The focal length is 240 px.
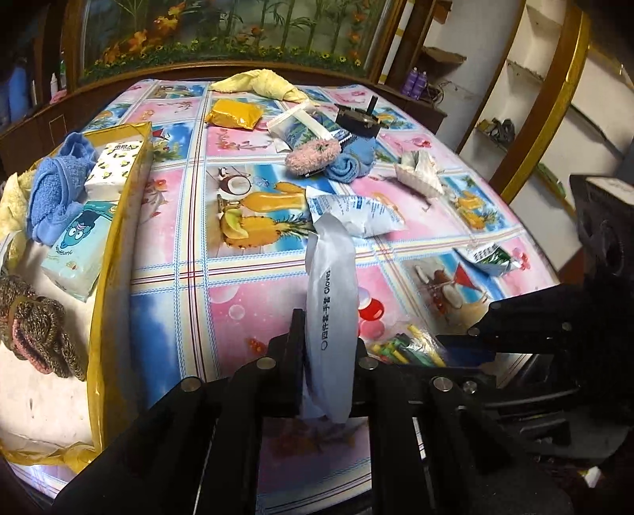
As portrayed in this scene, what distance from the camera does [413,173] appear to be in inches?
10.02

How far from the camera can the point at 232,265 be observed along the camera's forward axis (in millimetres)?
155

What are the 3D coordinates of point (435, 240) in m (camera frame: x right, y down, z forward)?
(0.124, -0.019, 0.229)

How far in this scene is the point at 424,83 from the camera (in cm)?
112.0

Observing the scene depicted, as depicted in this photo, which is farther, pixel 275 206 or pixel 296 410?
pixel 275 206

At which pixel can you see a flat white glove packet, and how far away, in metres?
(331, 317), 0.076 metres

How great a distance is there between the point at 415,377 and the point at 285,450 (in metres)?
0.07

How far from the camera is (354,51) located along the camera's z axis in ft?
3.47

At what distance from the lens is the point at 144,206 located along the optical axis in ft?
0.55

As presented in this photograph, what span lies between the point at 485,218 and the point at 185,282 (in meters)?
0.38

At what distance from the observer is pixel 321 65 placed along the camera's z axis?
1.07 m

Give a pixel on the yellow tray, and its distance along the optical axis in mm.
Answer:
(109, 255), 84 mm

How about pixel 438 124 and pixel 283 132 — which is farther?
pixel 438 124

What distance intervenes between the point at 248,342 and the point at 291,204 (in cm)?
12.5

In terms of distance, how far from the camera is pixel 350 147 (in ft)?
0.84

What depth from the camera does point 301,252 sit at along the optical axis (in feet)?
0.58

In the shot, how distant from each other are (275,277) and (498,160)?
149.6cm

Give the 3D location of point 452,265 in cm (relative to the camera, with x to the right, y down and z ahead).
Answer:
(13.4, 0.6, 21.1)

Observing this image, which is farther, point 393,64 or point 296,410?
point 393,64
